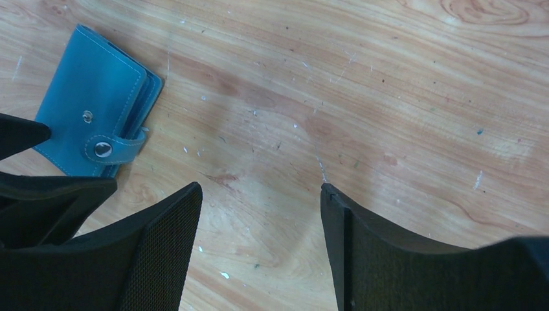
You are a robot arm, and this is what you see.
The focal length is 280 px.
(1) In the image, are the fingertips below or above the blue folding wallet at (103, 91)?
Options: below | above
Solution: below
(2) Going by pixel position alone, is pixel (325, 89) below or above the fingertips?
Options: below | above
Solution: above
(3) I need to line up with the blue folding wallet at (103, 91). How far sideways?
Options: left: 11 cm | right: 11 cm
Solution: left: 11 cm
